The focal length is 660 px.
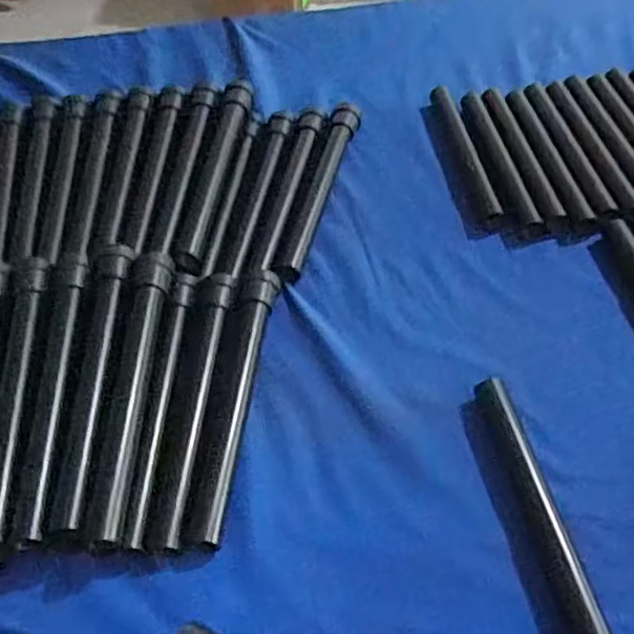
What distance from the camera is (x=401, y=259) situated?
63.5 cm

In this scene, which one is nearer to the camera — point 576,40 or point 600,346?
point 600,346

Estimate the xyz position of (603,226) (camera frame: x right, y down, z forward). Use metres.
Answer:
(0.270, -0.086, 0.622)

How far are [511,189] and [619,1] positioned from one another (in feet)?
1.403

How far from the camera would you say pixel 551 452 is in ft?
1.663

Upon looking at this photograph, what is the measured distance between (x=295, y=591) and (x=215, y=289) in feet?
0.870

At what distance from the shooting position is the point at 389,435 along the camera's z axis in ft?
1.699

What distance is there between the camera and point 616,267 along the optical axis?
1.974 feet

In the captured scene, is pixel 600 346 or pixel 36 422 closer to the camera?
pixel 36 422

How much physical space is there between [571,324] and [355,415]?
0.677ft

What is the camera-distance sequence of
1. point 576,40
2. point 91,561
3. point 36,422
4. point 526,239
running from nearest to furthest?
point 91,561 < point 36,422 < point 526,239 < point 576,40

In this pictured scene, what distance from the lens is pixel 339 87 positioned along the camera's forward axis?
2.670ft

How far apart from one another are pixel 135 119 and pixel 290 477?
42.9 centimetres

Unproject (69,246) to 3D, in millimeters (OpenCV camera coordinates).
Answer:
(-228, -65, 607)

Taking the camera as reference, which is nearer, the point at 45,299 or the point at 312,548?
the point at 312,548

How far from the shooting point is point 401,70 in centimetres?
82.0

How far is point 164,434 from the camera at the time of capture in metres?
0.511

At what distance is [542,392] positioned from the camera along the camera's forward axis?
0.537 metres

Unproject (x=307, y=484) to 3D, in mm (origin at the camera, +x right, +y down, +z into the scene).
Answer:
(-8, 126, 496)

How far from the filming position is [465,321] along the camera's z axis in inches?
22.92

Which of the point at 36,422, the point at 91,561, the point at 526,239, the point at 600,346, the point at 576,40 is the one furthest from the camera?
the point at 576,40

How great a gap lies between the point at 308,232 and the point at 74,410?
0.910 feet

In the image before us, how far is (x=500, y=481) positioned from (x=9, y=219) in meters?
0.507
